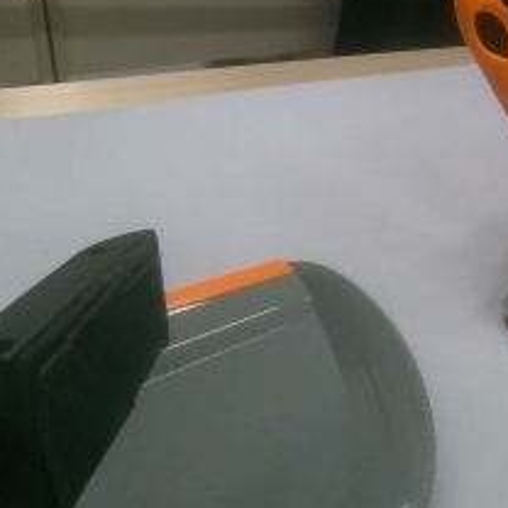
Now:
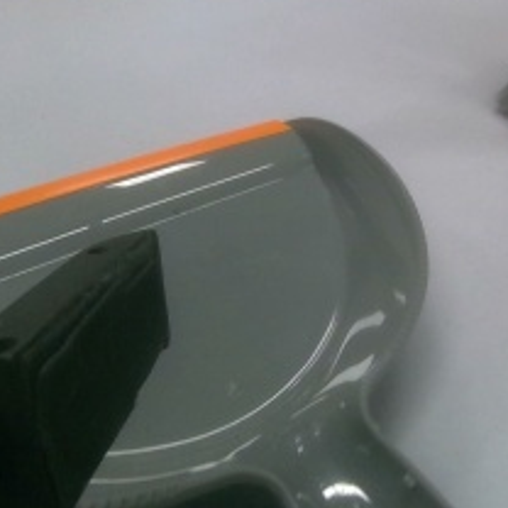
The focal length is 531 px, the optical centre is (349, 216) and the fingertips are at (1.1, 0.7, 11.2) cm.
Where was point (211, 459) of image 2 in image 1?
out of view
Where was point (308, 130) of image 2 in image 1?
[311, 274]
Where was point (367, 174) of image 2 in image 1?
[371, 327]
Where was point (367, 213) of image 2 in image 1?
[371, 369]
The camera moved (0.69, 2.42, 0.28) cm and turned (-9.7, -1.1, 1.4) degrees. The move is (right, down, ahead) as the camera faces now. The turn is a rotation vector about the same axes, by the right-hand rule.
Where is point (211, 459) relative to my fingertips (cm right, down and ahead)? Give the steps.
Match in image 1: out of view, so can't triangulate
Depth by eye ≈ 14.3 cm
Right of the camera = (x - centre x) × depth / focal length = (211 - 349) × 14.3 / 531 = -3.7 cm
Down from the camera = (y - centre y) × depth / focal length = (459 - 216) × 14.3 / 531 = 6.5 cm
From the fingertips = (right, down, depth) - fingertips = (-3.7, 6.5, 14.3) - (1.1, 0.7, 11.2) = (-4.8, 5.8, 3.1) cm
Would the fingertips close on that exact spot? no
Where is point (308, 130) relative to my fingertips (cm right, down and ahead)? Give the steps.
Match in image 1: (311, 274)
Lens distortion: small
Corrected for the turn = (311, 274) rotated by (9.7, 1.1, -1.4) degrees = (322, 185)
Parallax in y = 185 - 130 = 55 px
Pixels from centre = 185 - 216 = -31 px
Depth = (focal length × move down - pixels from centre × move ahead) / parallax = (531 × 2.42 - (-31) × 0.28) / 55 = (1285.02 - (-8.68)) / 55 = 1293.7 / 55 = 23.5 cm
Right of the camera = (x - centre x) × depth / focal length = (308 - 349) × 23.5 / 531 = -1.8 cm
Down from the camera = (y - centre y) × depth / focal length = (130 - 216) × 23.5 / 531 = -3.8 cm
From the fingertips = (right, down, depth) - fingertips = (-1.8, -3.8, 23.5) - (1.1, 0.7, 11.2) = (-2.9, -4.5, 12.3) cm
Would the fingertips close on that exact spot? no
